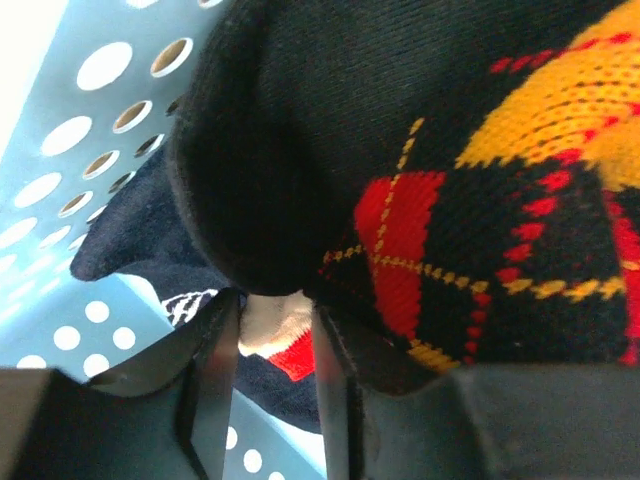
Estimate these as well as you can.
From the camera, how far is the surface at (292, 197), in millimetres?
105 millimetres
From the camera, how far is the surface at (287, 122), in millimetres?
92 millimetres
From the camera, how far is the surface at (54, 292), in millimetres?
142 millimetres
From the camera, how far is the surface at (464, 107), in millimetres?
86 millimetres
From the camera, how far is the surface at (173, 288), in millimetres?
151 millimetres
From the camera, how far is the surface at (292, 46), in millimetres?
84 millimetres
